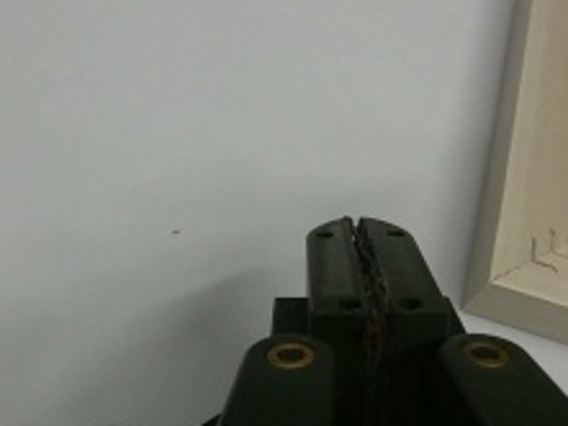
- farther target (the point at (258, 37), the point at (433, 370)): The point at (258, 37)
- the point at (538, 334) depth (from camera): 14.1 centimeters
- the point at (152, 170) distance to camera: 16.0 centimeters
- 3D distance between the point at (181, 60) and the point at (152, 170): 4.3 centimeters
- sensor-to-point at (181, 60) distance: 18.2 centimeters
